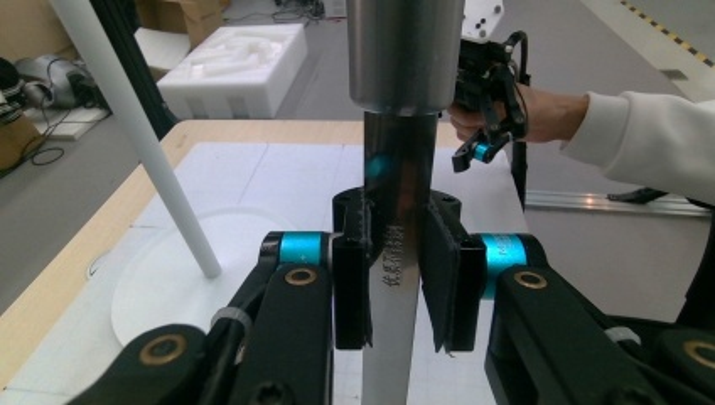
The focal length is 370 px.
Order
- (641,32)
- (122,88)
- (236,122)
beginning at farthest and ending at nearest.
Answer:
1. (641,32)
2. (236,122)
3. (122,88)

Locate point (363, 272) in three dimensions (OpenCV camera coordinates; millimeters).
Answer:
(1, 15, 77)

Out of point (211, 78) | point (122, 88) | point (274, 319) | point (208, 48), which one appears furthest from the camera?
point (208, 48)

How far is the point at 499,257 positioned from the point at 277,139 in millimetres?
588

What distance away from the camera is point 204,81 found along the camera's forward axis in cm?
179.2

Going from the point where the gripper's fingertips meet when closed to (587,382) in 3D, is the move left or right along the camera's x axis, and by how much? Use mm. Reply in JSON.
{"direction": "right", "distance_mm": 20}

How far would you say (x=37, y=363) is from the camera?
0.348 metres

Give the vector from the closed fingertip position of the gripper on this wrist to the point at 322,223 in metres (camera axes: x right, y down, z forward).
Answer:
(-0.053, 0.019, 0.349)

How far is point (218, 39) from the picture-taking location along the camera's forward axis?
87.82 inches

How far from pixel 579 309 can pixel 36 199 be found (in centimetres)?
201.0

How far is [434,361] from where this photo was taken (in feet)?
1.082

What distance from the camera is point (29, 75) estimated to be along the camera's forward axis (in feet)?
6.055

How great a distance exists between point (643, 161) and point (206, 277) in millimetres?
485

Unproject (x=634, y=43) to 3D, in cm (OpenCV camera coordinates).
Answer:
(178.5, -102.7, 233.6)

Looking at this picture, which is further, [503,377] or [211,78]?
[211,78]

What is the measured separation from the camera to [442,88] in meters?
0.082

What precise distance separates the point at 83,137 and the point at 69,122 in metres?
0.133

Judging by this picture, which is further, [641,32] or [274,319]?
[641,32]

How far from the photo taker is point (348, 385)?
0.318 metres

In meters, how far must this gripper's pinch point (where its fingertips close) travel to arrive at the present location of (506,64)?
0.308

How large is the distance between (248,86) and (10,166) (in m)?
1.152

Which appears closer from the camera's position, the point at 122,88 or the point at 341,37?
the point at 122,88

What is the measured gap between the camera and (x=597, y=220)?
1270 millimetres

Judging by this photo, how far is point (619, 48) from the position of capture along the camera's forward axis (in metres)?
2.304

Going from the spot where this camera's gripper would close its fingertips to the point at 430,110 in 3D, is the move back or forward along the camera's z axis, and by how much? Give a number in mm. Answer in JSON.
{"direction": "back", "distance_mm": 31}

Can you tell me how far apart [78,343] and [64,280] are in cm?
11.2

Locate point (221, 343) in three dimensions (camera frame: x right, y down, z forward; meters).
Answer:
(-0.022, 0.023, 0.060)
